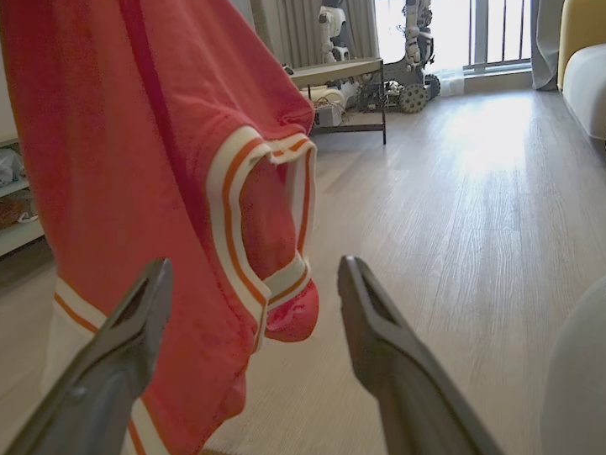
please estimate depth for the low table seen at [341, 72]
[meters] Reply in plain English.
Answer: The camera depth at the low table seen at [341, 72] is 2.14 m.
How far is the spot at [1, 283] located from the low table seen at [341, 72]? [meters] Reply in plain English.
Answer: The direct distance between the spot at [1, 283] and the low table seen at [341, 72] works out to 1.79 m.
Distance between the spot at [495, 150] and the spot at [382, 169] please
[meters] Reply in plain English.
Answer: The Euclidean distance from the spot at [495, 150] to the spot at [382, 169] measures 0.52 m.
